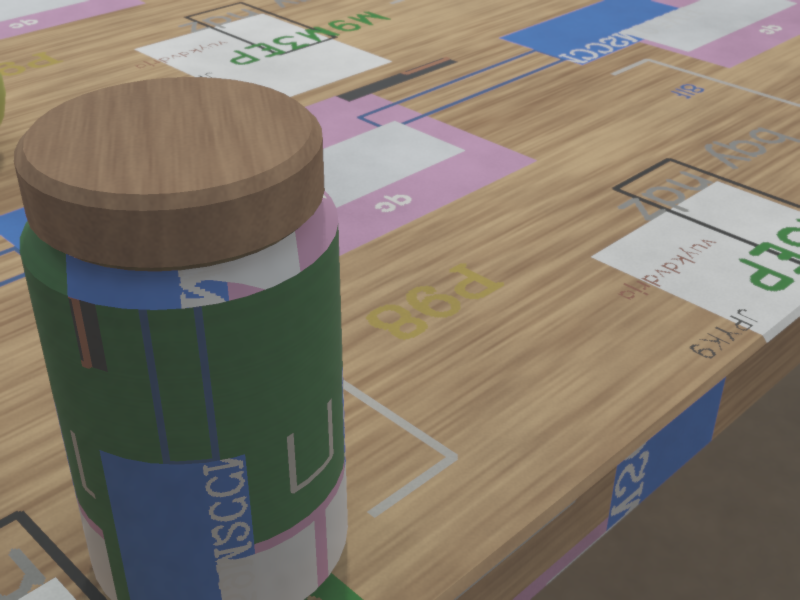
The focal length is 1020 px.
[request] Camera distance of the jar @ x=191, y=334? Measure in cm.
[reply] around 18.0 centimeters
[request] Please determine whether the spot at pixel x=255, y=102 is closer to the camera than the spot at pixel x=762, y=334. (yes/no)
[reply] yes
[request] does the spot at pixel x=162, y=242 sit further than 30 centimeters away from the lens
(yes/no)
[reply] no
[request] Give the depth of the spot at pixel x=337, y=434 relative to the camera. Measure in cm.
[reply] around 22.2 centimeters
[request] Which of the spot at pixel x=95, y=279 and the spot at pixel x=303, y=509 is the camera farther from?
[reply] the spot at pixel x=303, y=509
[request] Based on this photo, what's the distance between the jar @ x=191, y=334 and the spot at pixel x=762, y=334? Measure in cm.
[reply] around 21.4 centimeters
[request] The spot at pixel x=246, y=278 is how far from the camera? Measure in cm.
[reply] around 18.1 centimeters
